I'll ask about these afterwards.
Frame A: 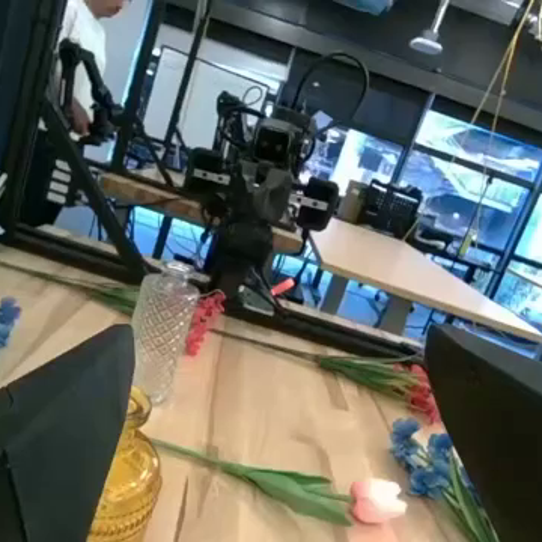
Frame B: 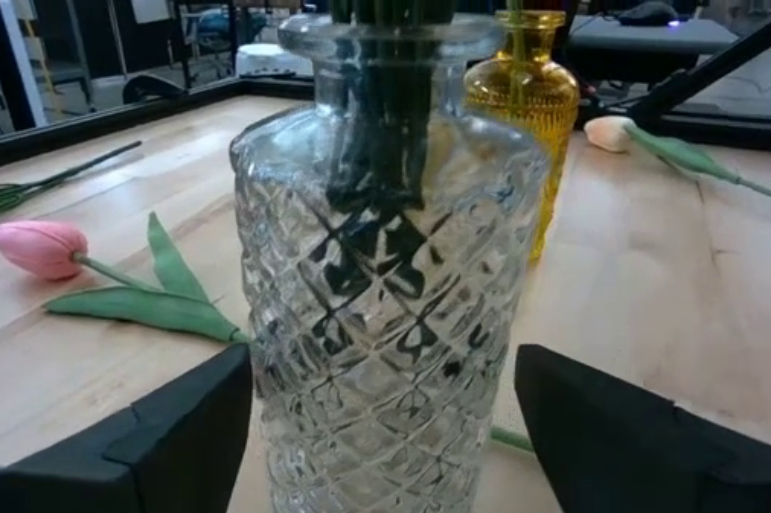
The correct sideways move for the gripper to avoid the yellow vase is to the left.
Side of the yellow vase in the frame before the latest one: left.
